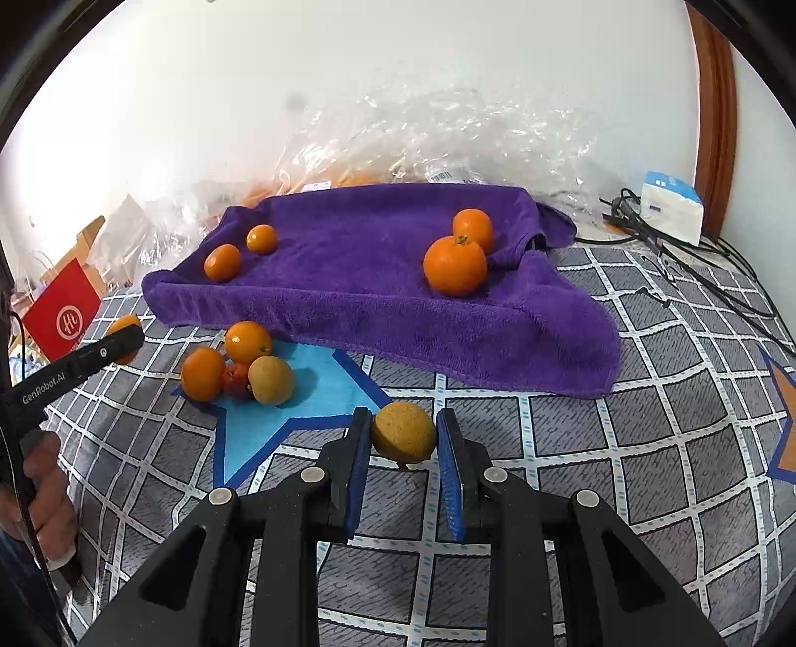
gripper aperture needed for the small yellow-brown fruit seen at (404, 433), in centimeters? 2.6 cm.
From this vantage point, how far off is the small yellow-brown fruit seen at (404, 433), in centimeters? 10.6 cm.
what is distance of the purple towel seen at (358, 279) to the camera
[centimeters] 23.4 cm.
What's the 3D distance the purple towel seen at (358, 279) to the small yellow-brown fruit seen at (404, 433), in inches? 6.1 in.
